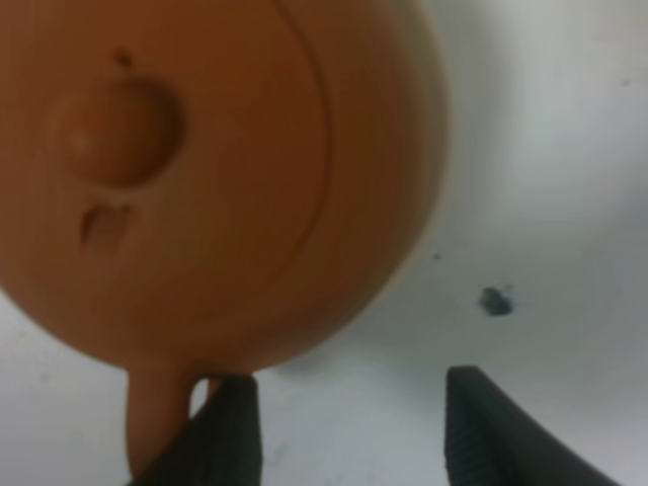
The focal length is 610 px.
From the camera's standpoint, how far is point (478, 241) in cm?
15.9

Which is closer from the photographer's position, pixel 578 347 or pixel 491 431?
pixel 491 431

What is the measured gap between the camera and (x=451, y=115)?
0.154 meters

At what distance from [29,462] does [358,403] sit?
0.095 meters

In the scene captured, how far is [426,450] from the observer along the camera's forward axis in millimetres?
168

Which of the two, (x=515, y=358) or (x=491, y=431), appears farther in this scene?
(x=515, y=358)

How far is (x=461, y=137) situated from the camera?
0.154 meters

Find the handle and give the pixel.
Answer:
[155, 430]

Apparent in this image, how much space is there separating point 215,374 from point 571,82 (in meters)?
0.110

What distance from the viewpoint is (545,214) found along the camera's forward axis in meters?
0.157

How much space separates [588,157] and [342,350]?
8.0 cm

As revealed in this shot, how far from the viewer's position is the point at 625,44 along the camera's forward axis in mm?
149

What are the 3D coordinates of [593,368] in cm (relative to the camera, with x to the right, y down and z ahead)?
(7.2, 3.2, 16.3)

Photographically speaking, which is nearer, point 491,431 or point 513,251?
point 491,431

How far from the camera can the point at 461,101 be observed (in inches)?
6.02

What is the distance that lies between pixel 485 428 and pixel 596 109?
91mm

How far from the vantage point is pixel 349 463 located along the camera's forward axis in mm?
170

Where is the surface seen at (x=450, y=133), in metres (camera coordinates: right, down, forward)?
(0.032, -0.029, 0.154)
